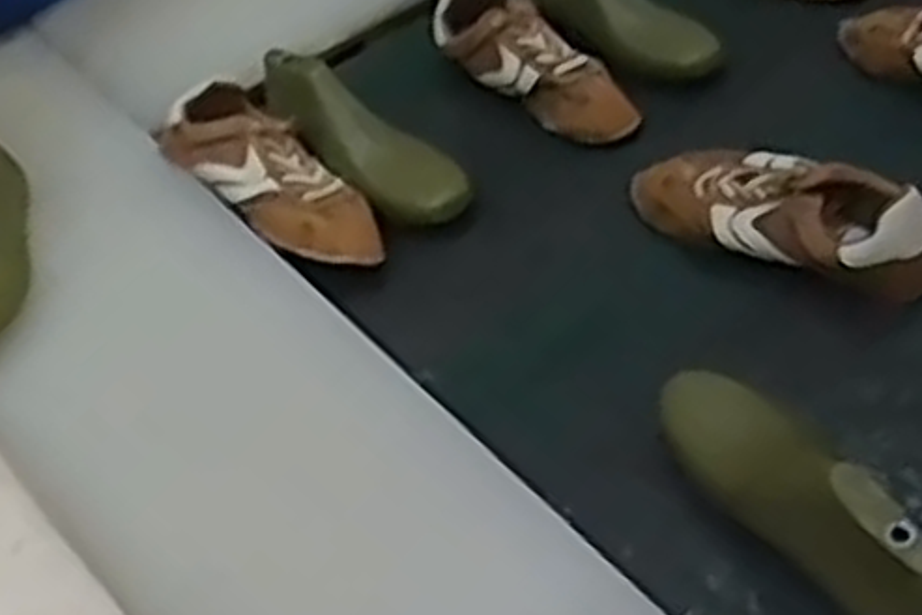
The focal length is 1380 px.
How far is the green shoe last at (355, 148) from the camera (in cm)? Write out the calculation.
Opposite edges: (263, 61), (463, 211)
True size ~ 20.5 cm
Size in the image = sqrt((463 - 263)**2 + (211 - 61)**2) = 250 px
Distance from the camera = focal length * true size / size in the image = 1380 * 20.5 / 250 = 113.2 cm
